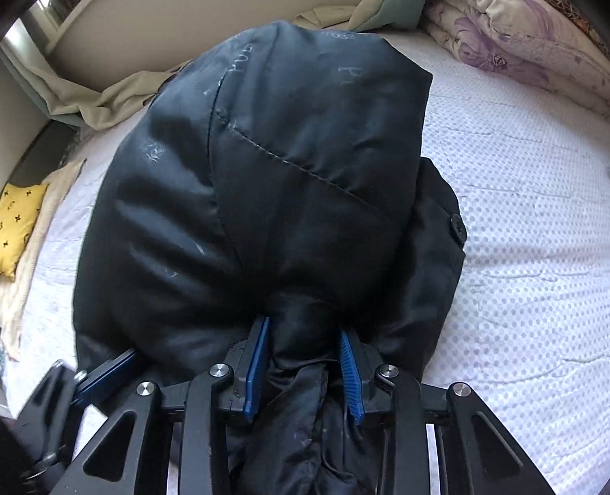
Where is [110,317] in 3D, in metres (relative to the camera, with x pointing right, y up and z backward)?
(-0.120, -0.041, -0.116)

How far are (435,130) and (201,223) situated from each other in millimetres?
223

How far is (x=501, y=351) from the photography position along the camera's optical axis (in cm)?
11.1

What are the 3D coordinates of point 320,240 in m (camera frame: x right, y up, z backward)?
(0.006, 0.003, -0.096)

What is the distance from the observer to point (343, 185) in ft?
0.30

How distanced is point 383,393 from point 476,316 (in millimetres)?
101

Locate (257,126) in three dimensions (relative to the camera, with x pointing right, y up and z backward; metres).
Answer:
(-0.019, 0.051, -0.095)

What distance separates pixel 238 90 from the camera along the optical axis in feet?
0.32

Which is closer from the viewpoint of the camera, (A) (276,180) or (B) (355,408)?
(B) (355,408)

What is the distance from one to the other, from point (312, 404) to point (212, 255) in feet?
0.25

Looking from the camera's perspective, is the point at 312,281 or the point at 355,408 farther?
the point at 312,281

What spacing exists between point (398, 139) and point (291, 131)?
0.145ft

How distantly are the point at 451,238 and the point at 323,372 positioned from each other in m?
0.08

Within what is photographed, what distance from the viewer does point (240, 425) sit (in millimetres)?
61

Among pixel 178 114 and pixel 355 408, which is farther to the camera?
pixel 178 114

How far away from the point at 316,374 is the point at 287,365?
14 millimetres

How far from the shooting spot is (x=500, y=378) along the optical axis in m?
0.10

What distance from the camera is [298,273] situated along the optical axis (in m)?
0.10

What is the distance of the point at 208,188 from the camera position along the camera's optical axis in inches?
4.04

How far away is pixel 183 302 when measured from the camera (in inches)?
4.22

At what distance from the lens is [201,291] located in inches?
4.21
